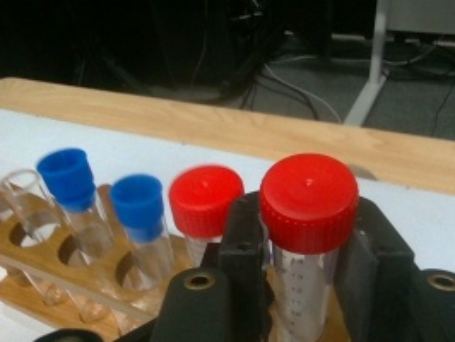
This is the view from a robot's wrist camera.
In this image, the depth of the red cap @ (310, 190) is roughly 3 inches.
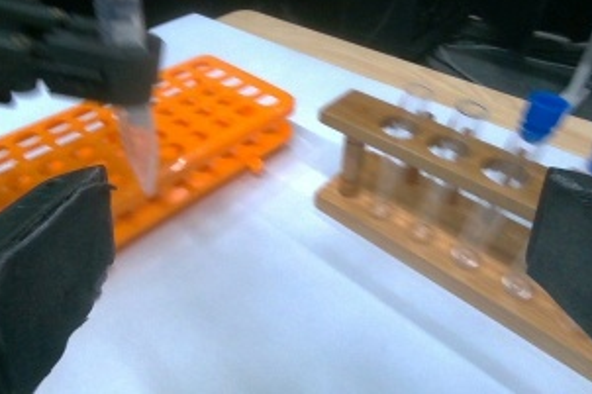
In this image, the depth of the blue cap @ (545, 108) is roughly 7 inches.
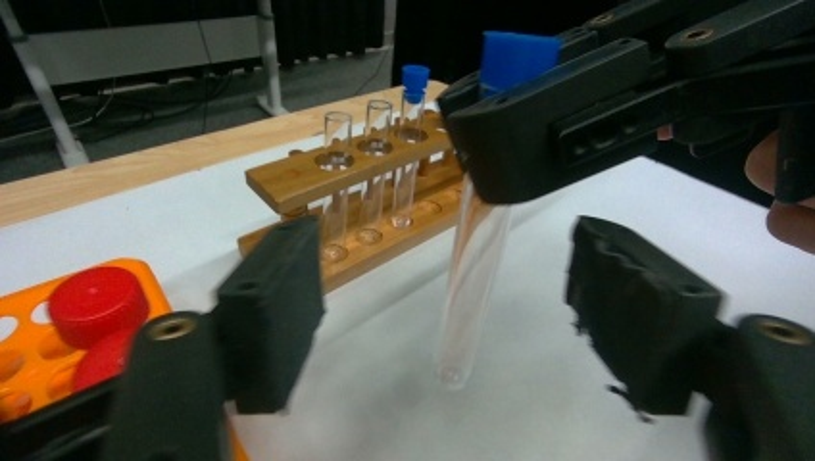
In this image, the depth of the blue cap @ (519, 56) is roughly 3 inches.
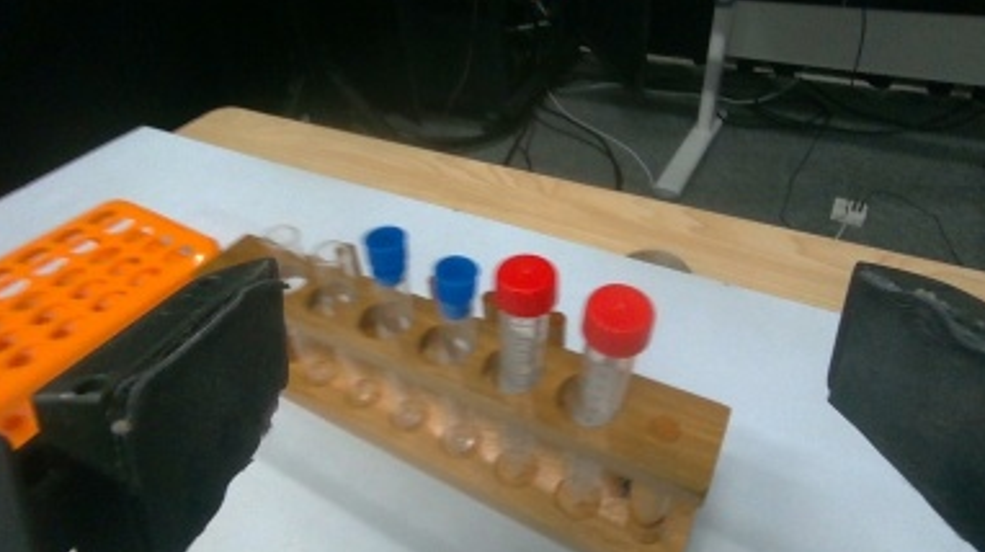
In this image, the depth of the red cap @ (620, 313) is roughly 6 inches.
